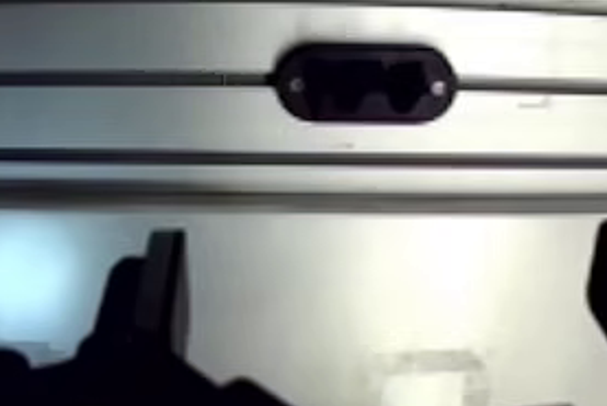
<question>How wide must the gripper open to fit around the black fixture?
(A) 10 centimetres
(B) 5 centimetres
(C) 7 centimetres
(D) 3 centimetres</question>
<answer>(B)</answer>
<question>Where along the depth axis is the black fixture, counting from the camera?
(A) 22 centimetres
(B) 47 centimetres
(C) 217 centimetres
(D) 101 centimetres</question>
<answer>(B)</answer>
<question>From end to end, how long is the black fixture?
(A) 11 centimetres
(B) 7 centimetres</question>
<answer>(A)</answer>
